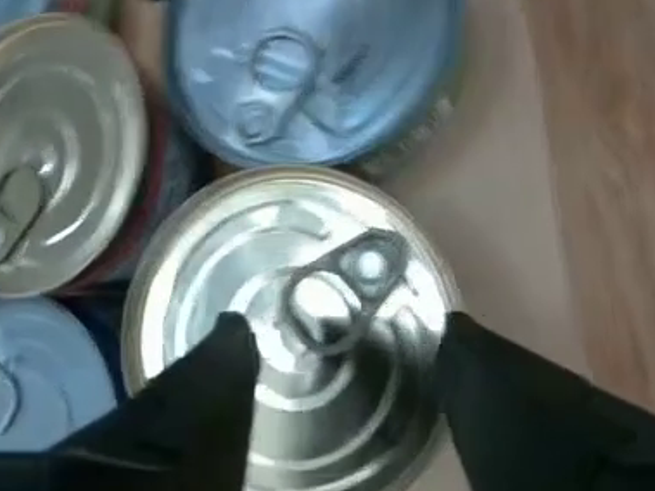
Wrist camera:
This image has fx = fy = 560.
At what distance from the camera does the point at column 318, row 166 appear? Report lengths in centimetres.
About 14.2 cm
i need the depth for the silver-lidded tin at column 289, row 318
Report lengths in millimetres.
About 130 mm
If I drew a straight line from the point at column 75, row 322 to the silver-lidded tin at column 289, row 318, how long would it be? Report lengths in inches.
About 3.0 in
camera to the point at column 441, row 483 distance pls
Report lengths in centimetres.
About 15.9 cm
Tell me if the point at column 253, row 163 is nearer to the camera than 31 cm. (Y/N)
Y
